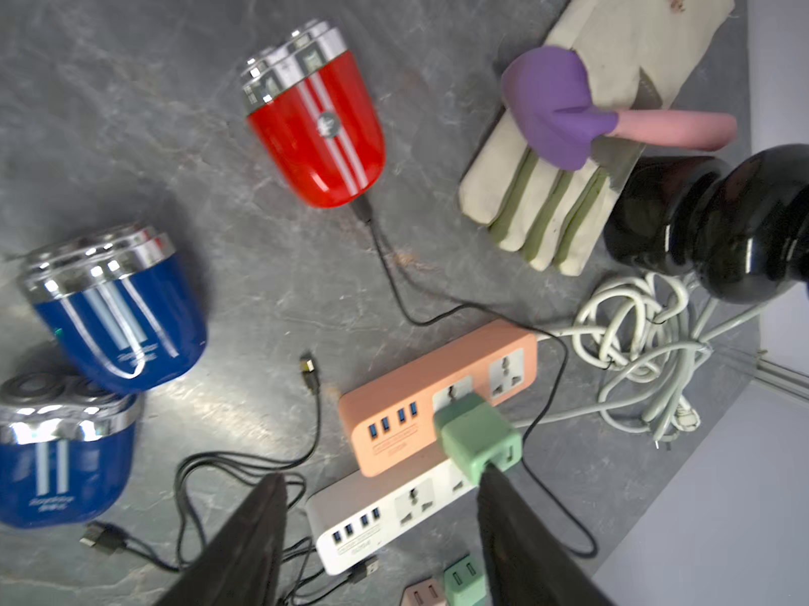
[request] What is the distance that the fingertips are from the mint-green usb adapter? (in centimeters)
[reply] Around 14.3 cm.
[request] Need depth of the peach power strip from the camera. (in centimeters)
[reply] Around 23.7 cm.
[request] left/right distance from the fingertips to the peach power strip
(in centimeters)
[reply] Right 1.0 cm.
